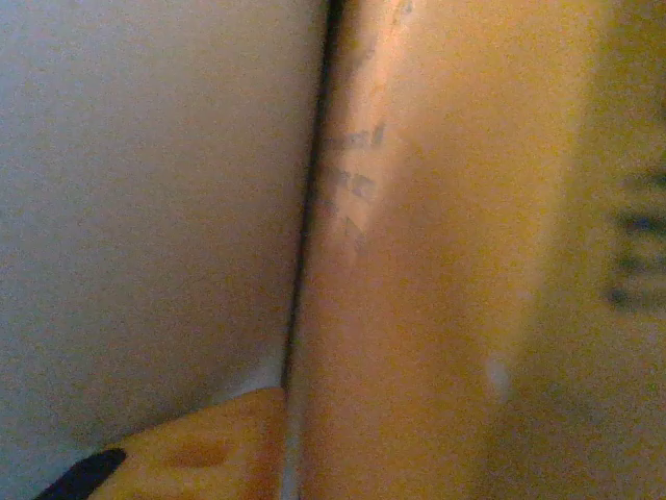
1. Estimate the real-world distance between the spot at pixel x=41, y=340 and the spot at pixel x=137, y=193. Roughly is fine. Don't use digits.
Three centimetres
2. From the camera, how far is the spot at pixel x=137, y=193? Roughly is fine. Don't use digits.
Seven centimetres
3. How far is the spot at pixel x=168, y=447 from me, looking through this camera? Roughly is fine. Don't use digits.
Seven centimetres
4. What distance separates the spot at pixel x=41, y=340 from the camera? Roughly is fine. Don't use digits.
Seven centimetres
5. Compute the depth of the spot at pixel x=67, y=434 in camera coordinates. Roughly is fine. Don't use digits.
Seven centimetres
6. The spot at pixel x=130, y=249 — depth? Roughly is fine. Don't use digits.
Eight centimetres
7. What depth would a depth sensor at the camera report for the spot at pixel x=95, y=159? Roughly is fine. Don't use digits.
Seven centimetres
